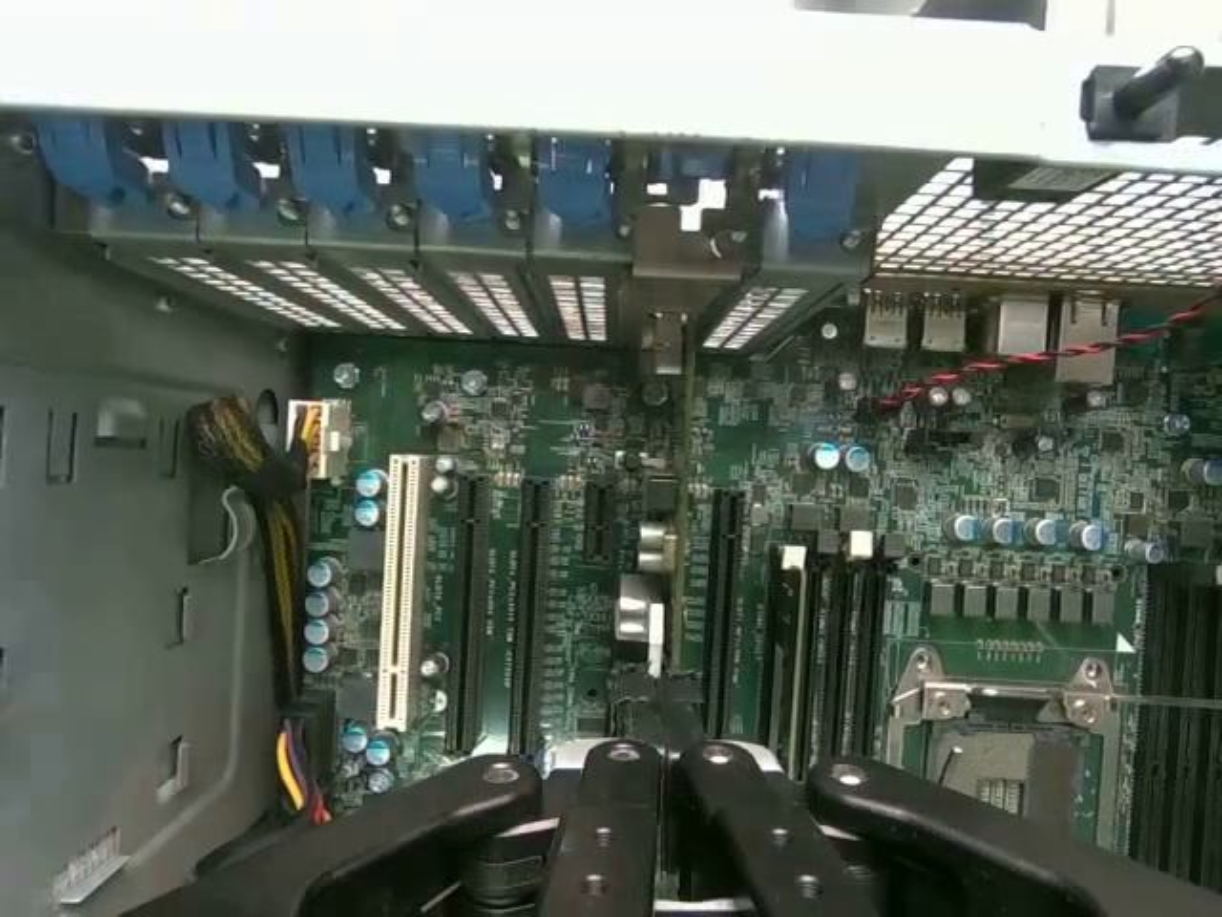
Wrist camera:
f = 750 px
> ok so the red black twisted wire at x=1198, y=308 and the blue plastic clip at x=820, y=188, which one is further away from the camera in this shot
red black twisted wire
